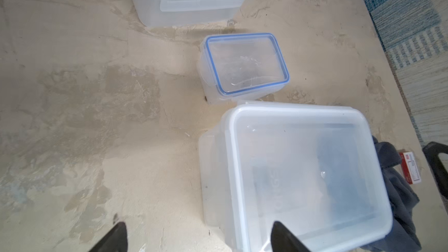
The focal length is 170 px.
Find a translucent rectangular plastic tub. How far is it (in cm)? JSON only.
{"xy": [293, 153], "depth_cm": 18.1}
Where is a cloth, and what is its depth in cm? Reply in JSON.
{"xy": [399, 242], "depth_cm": 29.6}
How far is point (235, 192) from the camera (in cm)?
15.2
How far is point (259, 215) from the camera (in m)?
0.153
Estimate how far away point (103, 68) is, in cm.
23.9
